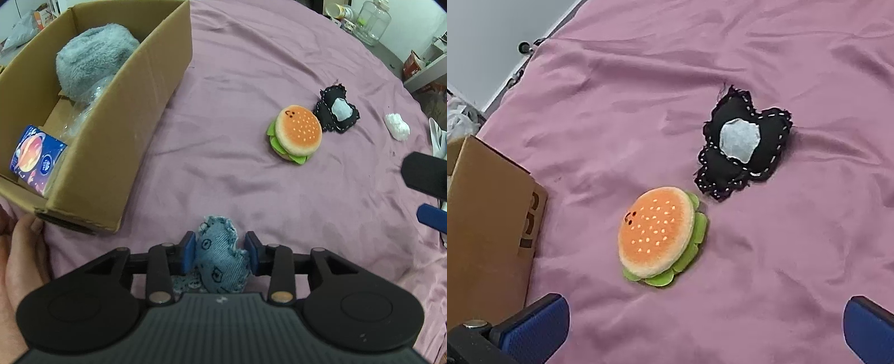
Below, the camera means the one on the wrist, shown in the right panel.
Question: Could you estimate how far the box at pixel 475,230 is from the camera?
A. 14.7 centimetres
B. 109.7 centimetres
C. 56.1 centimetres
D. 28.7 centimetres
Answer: D. 28.7 centimetres

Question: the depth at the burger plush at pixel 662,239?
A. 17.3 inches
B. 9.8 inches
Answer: B. 9.8 inches

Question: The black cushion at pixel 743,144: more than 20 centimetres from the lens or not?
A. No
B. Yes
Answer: B. Yes

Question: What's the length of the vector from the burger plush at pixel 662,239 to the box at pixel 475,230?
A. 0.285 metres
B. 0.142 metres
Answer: B. 0.142 metres

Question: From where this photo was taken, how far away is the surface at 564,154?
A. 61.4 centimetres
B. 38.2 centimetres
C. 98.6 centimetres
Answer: B. 38.2 centimetres

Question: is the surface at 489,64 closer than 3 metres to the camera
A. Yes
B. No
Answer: A. Yes

